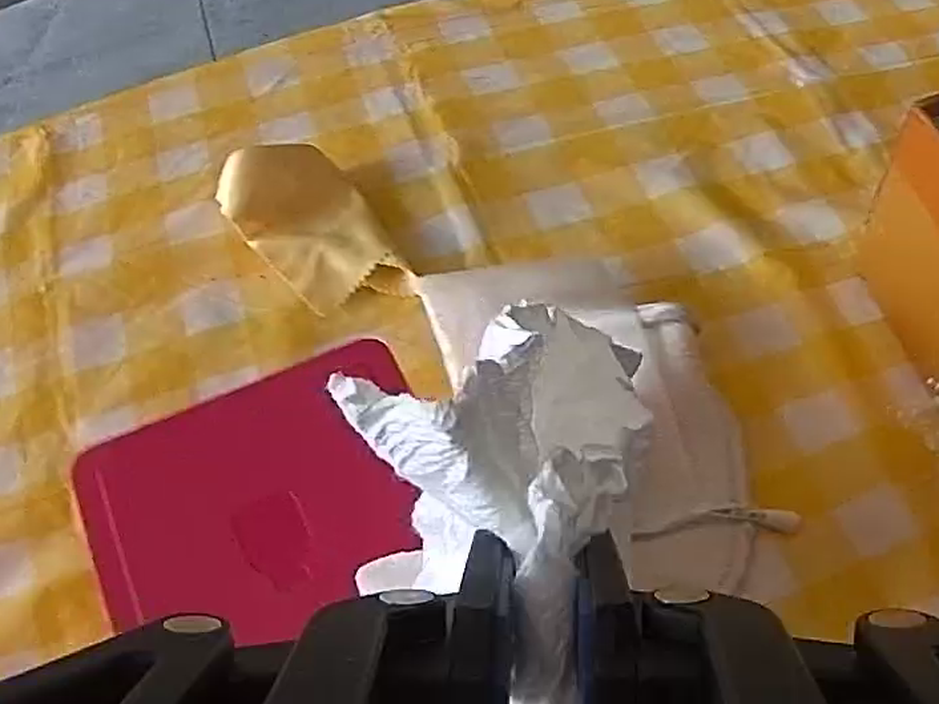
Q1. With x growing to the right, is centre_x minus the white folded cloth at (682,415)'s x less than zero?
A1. Yes

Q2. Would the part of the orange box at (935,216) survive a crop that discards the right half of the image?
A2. No

